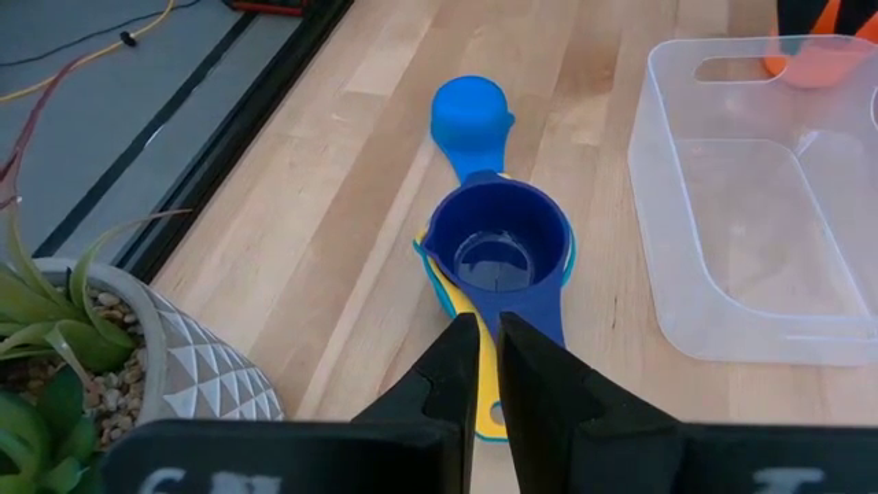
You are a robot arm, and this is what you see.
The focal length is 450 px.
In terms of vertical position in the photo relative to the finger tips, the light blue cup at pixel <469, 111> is further up.
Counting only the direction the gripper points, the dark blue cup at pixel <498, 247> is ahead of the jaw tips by 17.2 cm.
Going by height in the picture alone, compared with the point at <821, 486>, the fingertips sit higher.
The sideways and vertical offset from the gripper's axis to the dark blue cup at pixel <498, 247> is 2.5 cm to the right and 3.9 cm down.
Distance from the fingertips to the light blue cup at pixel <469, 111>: 26.7 cm.
